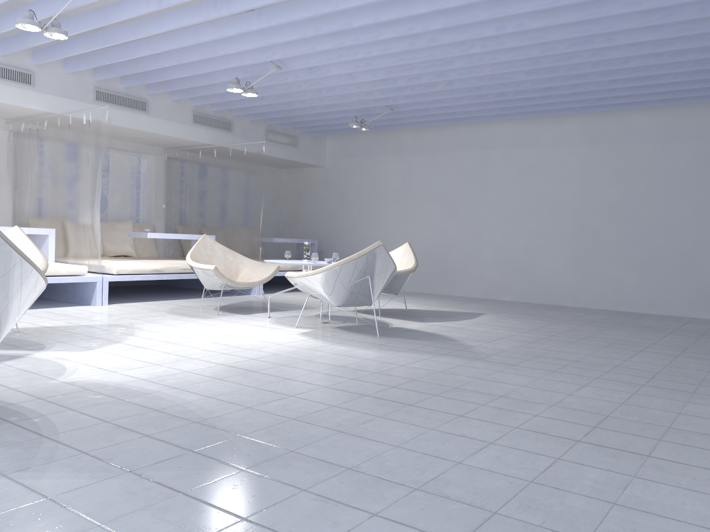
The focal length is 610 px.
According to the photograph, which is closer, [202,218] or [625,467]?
[625,467]

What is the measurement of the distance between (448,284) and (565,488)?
289 inches

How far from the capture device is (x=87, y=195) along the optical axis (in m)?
6.24

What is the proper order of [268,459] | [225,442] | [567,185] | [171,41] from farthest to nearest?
[567,185]
[171,41]
[225,442]
[268,459]

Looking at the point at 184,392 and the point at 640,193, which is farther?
the point at 640,193

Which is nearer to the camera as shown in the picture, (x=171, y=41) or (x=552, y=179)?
(x=171, y=41)

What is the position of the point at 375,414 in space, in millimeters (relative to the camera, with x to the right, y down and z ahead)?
(88, 640, 2647)

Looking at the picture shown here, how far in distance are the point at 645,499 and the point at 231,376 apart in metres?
2.08

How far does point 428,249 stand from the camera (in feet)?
30.8

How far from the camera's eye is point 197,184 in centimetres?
857

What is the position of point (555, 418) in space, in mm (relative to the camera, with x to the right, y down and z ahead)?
(877, 670, 2695)

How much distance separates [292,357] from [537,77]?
4046mm

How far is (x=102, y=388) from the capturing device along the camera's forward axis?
9.50 ft

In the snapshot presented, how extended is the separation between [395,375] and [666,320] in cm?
474

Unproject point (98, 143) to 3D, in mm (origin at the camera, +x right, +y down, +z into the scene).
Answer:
(-2574, -1233, 6160)

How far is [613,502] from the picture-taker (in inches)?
71.6

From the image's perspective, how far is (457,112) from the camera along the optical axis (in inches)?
323

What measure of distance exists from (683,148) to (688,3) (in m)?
3.32

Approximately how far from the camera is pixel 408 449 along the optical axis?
2.22m

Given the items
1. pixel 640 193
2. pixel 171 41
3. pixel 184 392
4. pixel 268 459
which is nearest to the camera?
pixel 268 459

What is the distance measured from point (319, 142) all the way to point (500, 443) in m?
8.58

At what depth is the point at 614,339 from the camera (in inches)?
205

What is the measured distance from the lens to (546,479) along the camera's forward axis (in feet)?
6.51
